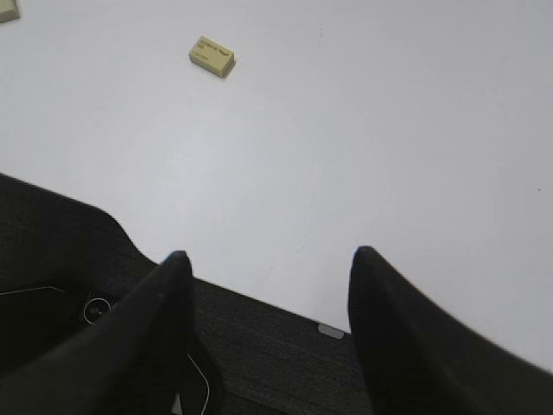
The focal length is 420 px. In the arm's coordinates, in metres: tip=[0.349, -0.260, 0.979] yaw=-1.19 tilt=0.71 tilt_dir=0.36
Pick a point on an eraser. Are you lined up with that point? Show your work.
Eraser: at (212, 56)
Going straight down, the gripper lands at: (266, 301)
Error right in the image: about -0.043 m
Error up in the image: about 0.197 m
Image right, in the arm's axes = (cos(yaw), sin(yaw)) = (cos(-1.19), sin(-1.19)) = (0.372, -0.928)
Image up, in the arm's axes = (-sin(yaw), cos(yaw)) = (0.928, 0.372)
Move = error right * image right + error up * image up = -0.043 * (0.372, -0.928) + 0.197 * (0.928, 0.372) = (0.167, 0.113) m
Target = tip + move = (0.349, -0.260) + (0.167, 0.113) = (0.516, -0.147) m
Length of the move = sqrt(0.167^2 + 0.113^2) = 0.202 m
Lined up (within 0.02 m)? 0.202 >= 0.02, so no
